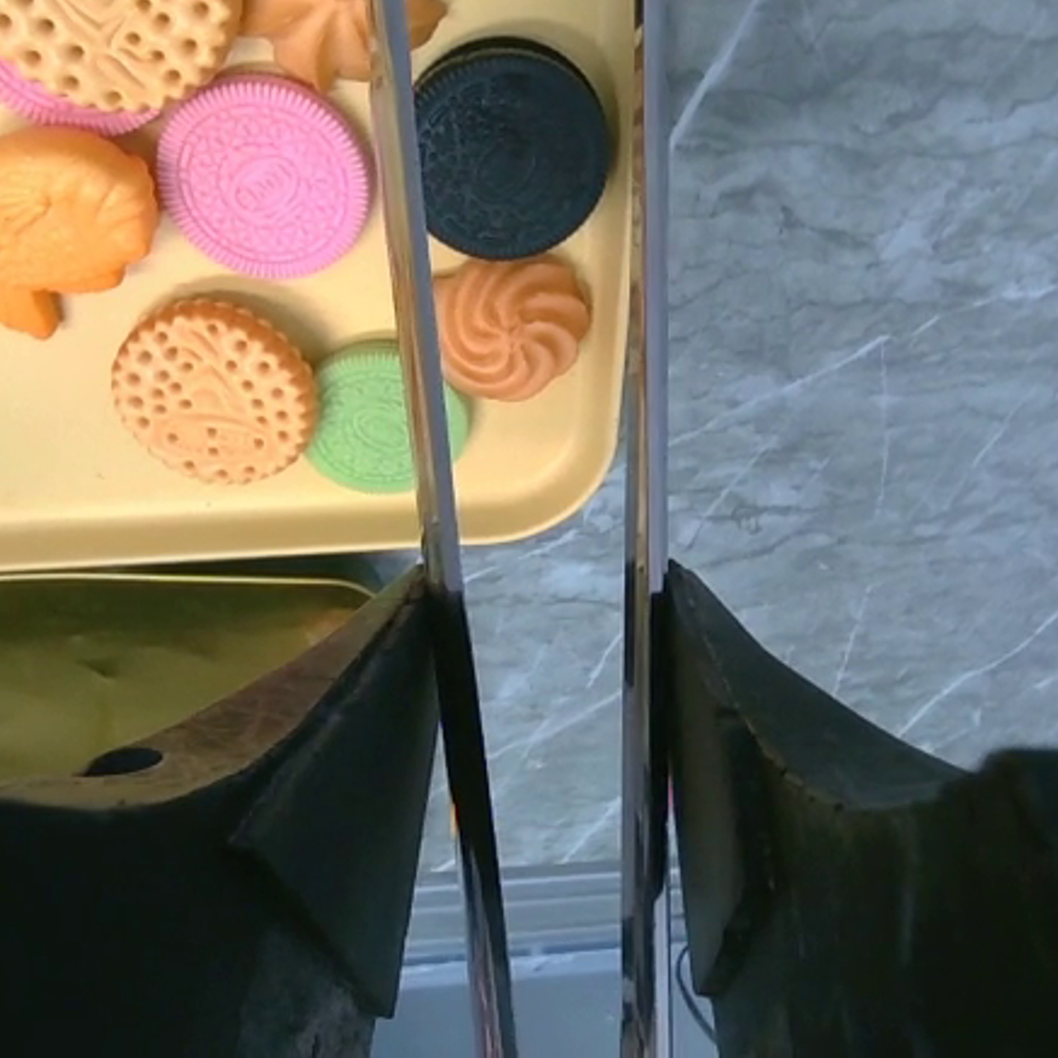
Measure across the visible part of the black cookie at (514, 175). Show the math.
Physical span ≈ 4.5 cm
Opposite edges: (514, 39), (514, 257)
Span in the image = 257 - 39 = 218 px
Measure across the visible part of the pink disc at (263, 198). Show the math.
Physical span ≈ 4.3 cm
Opposite edges: (263, 76), (263, 277)
Span in the image = 277 - 76 = 201 px
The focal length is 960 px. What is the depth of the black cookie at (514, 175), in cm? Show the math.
Distance from the camera = focal length · physical span / span in the image = 960 · 4.5 / 218 = 19.8 cm
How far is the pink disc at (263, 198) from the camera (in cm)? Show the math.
Distance from the camera = focal length · physical span / span in the image = 960 · 4.3 / 201 = 20.5 cm
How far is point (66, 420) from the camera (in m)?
0.238
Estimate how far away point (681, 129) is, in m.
0.219
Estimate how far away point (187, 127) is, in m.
0.192
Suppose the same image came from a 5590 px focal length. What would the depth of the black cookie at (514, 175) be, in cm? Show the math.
Distance from the camera = focal length · physical span / span in the image = 5590 · 4.5 / 218 = 115.4 cm
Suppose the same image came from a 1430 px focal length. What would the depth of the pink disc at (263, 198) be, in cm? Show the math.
Distance from the camera = focal length · physical span / span in the image = 1430 · 4.3 / 201 = 30.6 cm
